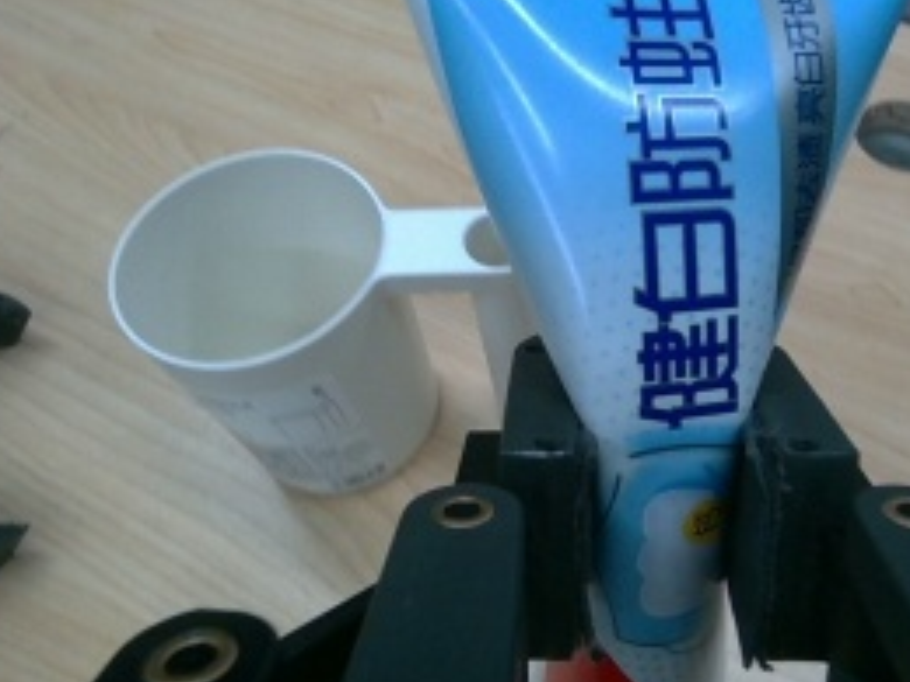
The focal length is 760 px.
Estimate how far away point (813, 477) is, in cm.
7.5
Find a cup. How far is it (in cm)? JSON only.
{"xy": [271, 267], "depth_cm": 25.3}
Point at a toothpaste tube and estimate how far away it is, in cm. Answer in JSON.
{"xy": [656, 54], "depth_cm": 7.2}
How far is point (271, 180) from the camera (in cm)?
22.6
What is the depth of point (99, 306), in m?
0.314
